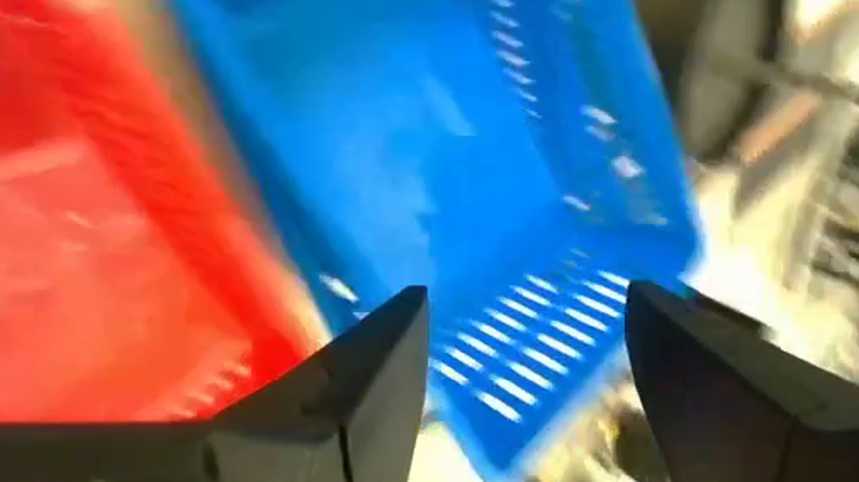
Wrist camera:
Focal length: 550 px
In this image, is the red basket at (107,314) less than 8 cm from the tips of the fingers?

no

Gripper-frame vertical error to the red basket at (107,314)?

4.2 cm down

